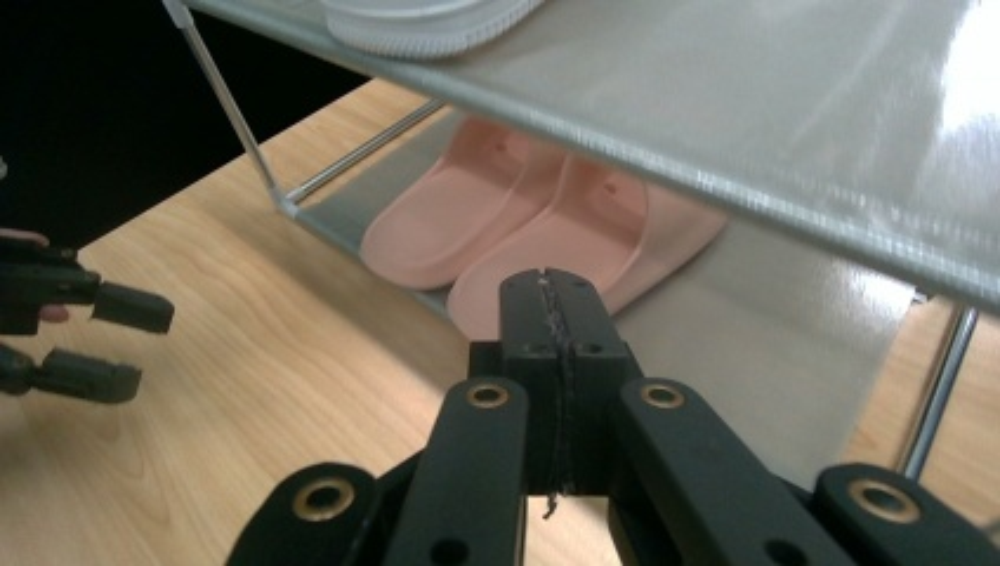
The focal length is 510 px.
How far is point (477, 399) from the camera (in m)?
0.074
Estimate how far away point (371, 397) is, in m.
0.330
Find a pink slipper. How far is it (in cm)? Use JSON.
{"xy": [487, 185], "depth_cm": 40.4}
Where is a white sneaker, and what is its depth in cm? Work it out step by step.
Location: (397, 29)
Endpoints: (329, 29), (508, 29)
Apparent span = 508 - 329 = 179 px
Physical span: about 7.7 cm
Distance = focal length * physical span / apparent span = 510 * 7.7 / 179 = 21.9 cm
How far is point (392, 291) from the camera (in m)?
0.386
